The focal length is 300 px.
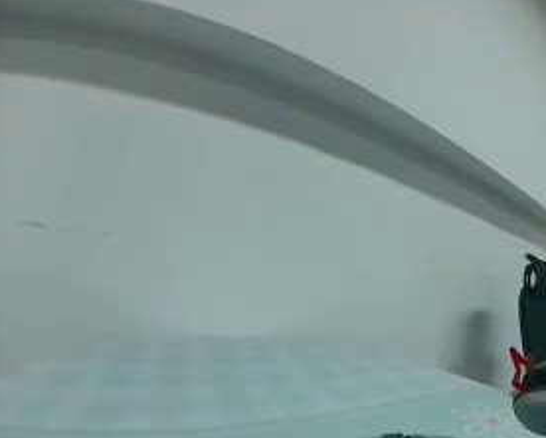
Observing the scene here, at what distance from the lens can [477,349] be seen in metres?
1.156

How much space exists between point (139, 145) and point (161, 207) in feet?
0.541

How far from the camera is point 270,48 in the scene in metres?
0.780

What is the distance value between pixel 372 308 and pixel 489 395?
549mm

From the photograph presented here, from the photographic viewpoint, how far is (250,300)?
2.852 ft

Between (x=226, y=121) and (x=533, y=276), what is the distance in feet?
4.296

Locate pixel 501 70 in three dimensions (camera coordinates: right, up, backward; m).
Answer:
(0.946, 0.757, -1.072)

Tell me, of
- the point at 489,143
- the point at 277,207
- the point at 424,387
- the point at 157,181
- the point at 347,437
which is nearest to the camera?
the point at 347,437

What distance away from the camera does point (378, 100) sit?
86.7cm

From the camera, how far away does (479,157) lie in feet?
3.217

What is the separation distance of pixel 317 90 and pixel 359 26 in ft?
0.744

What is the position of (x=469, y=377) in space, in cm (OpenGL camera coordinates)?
(95.2, -80.1, -113.1)

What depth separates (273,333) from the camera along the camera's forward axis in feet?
2.875

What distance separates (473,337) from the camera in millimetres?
1151

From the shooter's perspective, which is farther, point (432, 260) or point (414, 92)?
point (432, 260)

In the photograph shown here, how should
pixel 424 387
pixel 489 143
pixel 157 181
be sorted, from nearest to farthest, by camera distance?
1. pixel 424 387
2. pixel 157 181
3. pixel 489 143

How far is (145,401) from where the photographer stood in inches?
17.11

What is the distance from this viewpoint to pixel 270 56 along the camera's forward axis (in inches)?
32.03

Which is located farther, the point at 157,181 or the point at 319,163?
the point at 319,163

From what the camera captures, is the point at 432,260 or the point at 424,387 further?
the point at 432,260

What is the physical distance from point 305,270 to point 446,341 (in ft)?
2.528

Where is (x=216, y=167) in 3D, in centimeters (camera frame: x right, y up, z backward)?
(-15.3, 13.8, -87.2)

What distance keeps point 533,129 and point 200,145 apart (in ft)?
4.908
